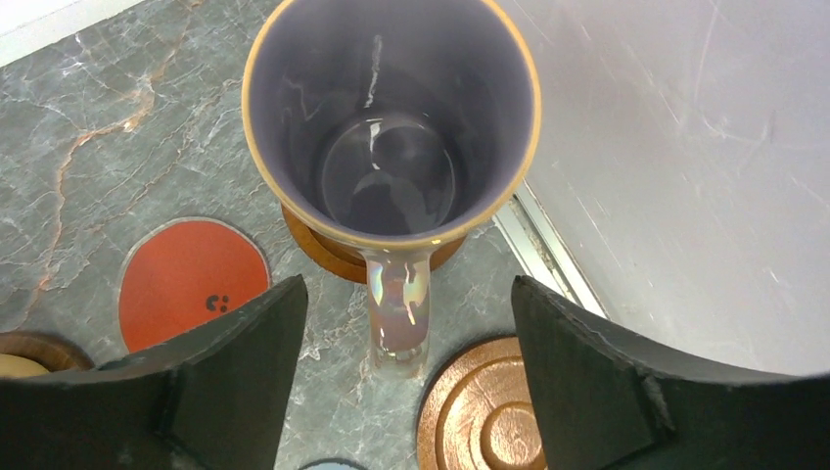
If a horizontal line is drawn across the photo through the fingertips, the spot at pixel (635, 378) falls below it.
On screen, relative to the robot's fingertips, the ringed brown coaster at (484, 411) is lower.
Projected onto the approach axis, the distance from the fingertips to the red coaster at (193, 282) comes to 0.044 m.
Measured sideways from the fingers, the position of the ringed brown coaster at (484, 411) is 0.040 m right.
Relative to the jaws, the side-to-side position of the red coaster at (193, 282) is 0.118 m left.
